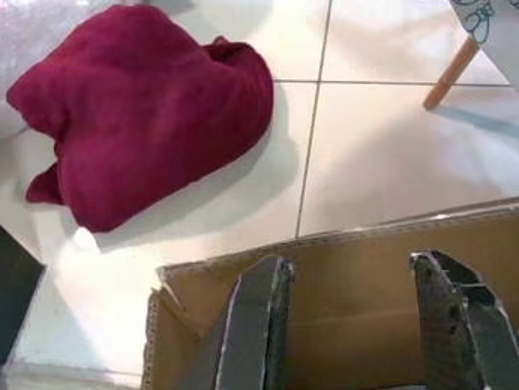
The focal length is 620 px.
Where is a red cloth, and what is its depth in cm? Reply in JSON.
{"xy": [144, 108], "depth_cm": 78.7}
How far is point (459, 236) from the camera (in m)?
0.330
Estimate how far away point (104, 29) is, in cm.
77.2
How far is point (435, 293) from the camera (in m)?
0.100
